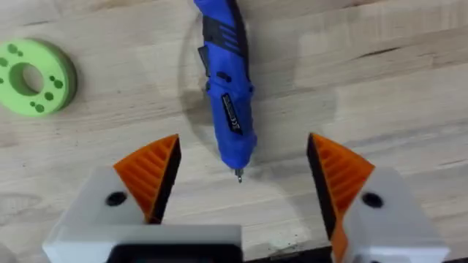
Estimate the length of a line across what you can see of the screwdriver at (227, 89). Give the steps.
Real span ≈ 5.1 cm
Edges: (207, 92), (252, 86)
Span in pixels = sqrt((252 - 207)^2 + (92 - 86)^2) = 45 px
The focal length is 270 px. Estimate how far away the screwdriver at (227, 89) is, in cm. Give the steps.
Depth = focal length * real span / span in pixels = 270 * 5.1 / 45 = 30.6 cm
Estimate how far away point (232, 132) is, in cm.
30.6
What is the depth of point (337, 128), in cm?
35.7
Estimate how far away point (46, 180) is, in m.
0.359
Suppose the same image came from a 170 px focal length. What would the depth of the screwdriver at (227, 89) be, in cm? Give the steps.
Depth = focal length * real span / span in pixels = 170 * 5.1 / 45 = 19.3 cm
